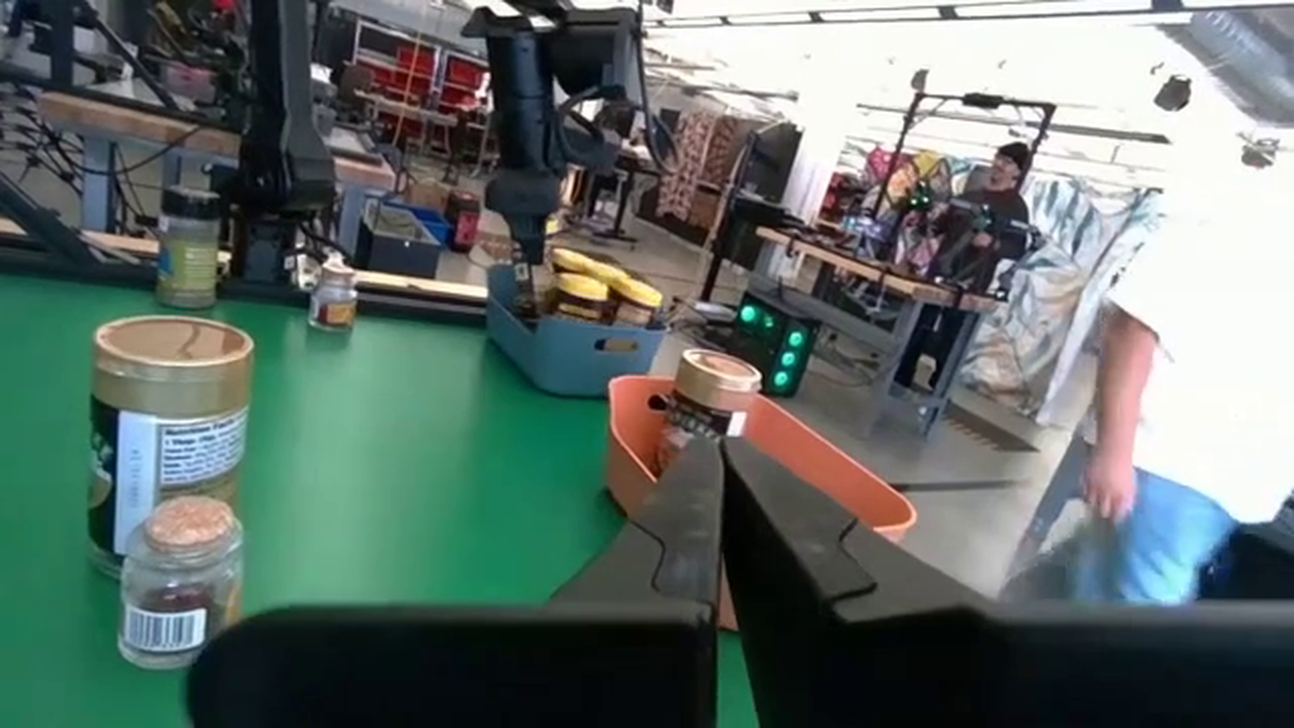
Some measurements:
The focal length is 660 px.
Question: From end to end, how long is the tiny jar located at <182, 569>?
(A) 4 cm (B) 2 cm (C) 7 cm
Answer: C

